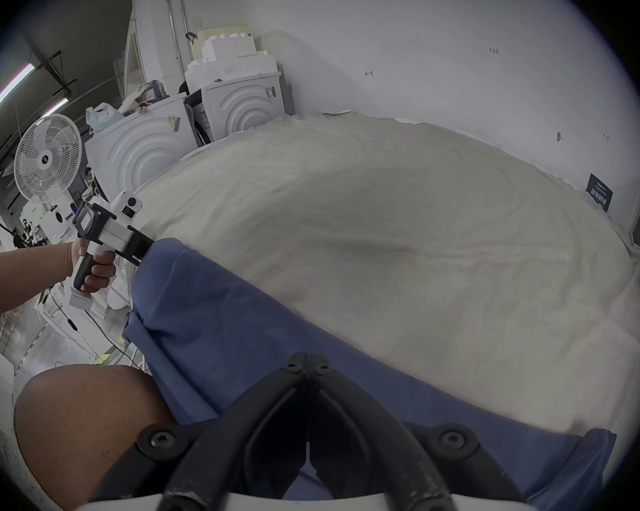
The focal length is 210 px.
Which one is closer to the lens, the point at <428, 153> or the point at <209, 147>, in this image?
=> Of the two, the point at <428, 153> and the point at <209, 147>, the one nearest the camera is the point at <428, 153>.
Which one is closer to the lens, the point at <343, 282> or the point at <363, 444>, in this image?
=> Of the two, the point at <343, 282> and the point at <363, 444>, the one nearest the camera is the point at <363, 444>.
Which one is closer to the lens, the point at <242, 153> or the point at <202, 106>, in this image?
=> Of the two, the point at <242, 153> and the point at <202, 106>, the one nearest the camera is the point at <242, 153>.
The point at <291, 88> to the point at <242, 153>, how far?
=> As the crow flies, the point at <291, 88> to the point at <242, 153> is 106.7cm.
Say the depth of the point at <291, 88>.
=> The range from the camera to the point at <291, 88> is 118.1cm.
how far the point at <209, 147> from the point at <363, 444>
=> The direct distance between the point at <209, 147> and the point at <363, 444> works out to 103.7cm.
